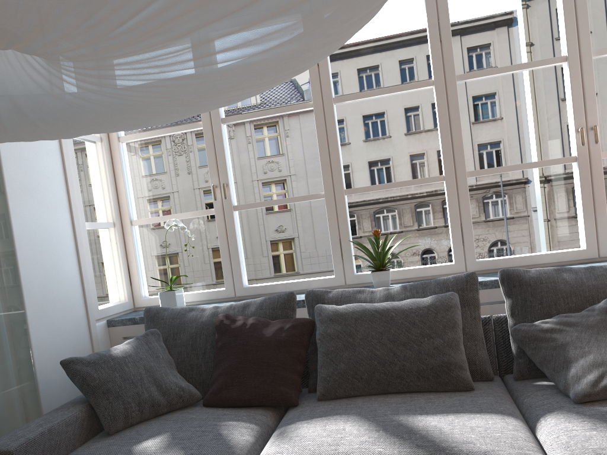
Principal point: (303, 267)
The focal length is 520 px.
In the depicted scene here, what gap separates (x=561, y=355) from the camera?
2029mm

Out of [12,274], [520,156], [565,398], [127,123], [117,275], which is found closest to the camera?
[127,123]

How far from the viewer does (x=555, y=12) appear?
45928 mm

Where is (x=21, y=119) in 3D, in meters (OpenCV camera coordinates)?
(-0.55, -0.29, 1.02)

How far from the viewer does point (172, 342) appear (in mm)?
2596

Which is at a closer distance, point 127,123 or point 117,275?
point 127,123

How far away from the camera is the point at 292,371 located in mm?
2313

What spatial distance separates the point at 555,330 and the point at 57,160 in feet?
8.42

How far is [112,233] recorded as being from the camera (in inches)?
810

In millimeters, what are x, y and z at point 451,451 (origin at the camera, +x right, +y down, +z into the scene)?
(465, 579, 1646)

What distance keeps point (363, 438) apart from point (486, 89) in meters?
56.3

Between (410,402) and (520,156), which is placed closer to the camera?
(410,402)

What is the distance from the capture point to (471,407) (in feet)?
6.41

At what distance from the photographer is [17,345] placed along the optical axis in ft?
7.79

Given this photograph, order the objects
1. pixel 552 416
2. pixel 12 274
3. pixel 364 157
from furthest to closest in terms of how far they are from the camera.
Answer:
pixel 364 157 > pixel 12 274 > pixel 552 416

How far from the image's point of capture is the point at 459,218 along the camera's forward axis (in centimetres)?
294

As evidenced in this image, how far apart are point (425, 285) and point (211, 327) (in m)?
1.05

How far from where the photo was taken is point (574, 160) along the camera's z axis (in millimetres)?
2811

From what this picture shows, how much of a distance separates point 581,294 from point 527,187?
2117 inches

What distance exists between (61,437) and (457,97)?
2545 mm

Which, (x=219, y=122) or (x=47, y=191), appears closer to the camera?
(x=47, y=191)

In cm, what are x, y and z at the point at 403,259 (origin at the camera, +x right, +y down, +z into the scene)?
(1092, -84, 5731)

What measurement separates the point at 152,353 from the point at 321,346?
31.8 inches
